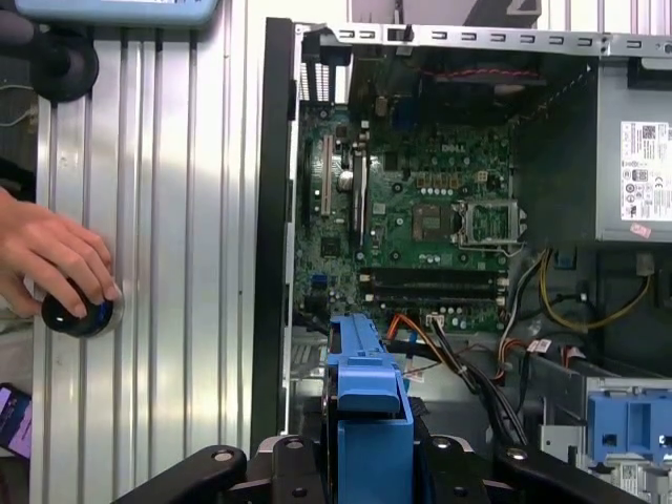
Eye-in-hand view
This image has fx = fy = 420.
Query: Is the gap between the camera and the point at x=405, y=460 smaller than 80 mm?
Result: No
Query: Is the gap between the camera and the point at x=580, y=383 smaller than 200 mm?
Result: No
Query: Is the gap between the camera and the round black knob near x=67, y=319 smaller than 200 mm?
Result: No
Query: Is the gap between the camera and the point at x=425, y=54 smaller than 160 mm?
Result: No
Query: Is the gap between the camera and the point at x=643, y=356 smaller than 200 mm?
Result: No
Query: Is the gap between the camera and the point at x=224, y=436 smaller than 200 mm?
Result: No
